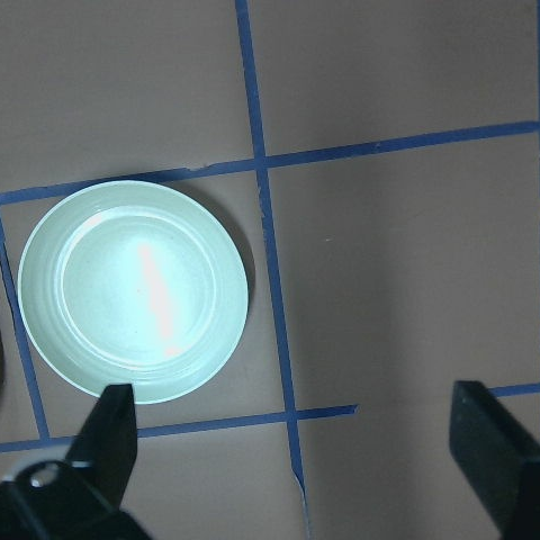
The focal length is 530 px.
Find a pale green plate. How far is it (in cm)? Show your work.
Position in the image: (134, 288)
Endpoints: (18, 270), (247, 313)
Apparent size = √((247 − 18)² + (313 − 270)²) = 233 px
True size ≈ 19.9 cm
Distance = focal length × true size ÷ apparent size = 530 × 19.9 ÷ 233 = 45.3 cm
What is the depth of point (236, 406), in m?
0.50
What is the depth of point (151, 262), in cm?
46.3
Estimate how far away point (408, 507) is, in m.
0.52
